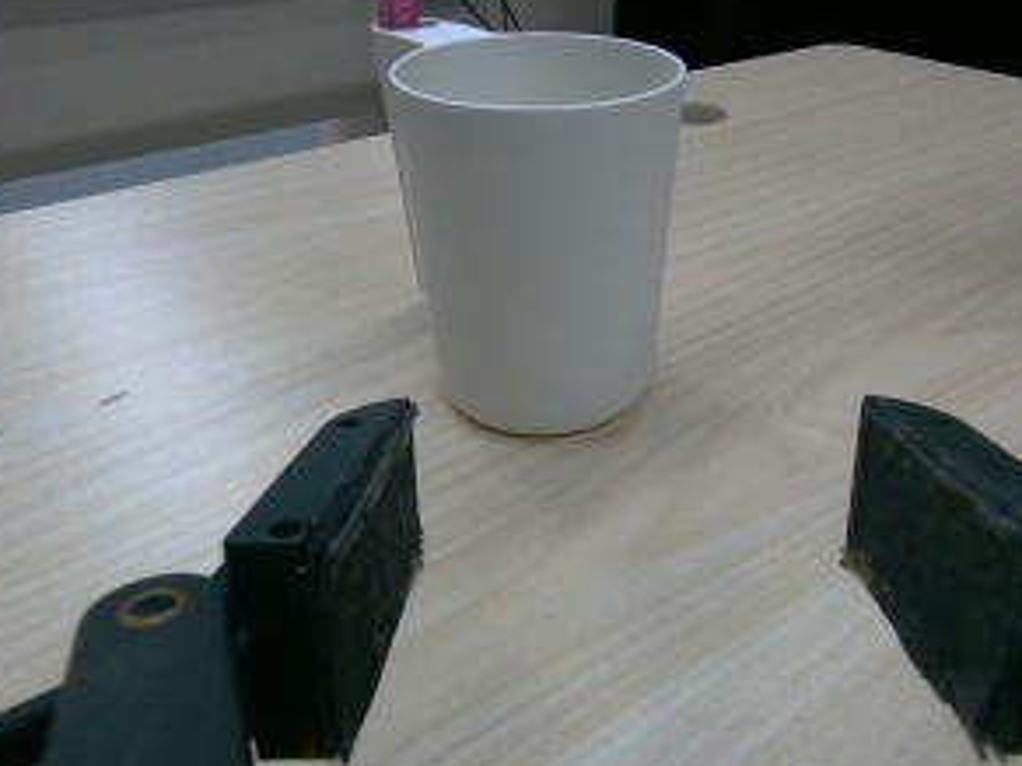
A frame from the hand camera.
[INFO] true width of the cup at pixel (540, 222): 0.07 m
